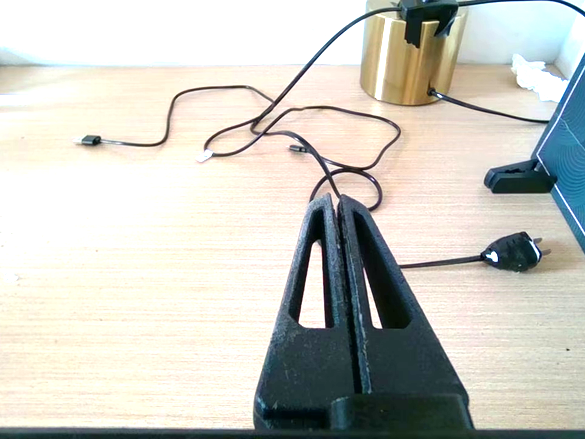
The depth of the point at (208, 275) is 13.1 inches.
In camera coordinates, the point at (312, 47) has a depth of 22.2 inches.
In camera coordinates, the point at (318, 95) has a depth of 20.4 inches.
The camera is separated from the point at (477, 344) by 11.3 inches.
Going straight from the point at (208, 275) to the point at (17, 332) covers 5.8 inches.
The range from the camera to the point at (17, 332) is 11.9 inches.
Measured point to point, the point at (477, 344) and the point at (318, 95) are 14.2 inches apart.
